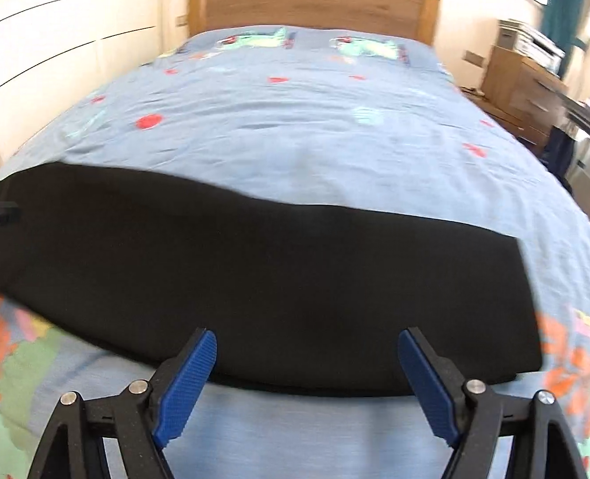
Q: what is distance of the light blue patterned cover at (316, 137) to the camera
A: 13.9 inches.
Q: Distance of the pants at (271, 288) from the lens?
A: 7.2 inches.
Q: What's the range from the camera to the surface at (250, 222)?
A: 8.6 inches.
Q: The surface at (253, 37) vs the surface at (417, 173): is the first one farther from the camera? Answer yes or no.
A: Yes.
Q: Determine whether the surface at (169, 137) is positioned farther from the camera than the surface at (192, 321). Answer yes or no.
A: Yes.
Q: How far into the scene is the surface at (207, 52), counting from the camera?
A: 38.5 inches.
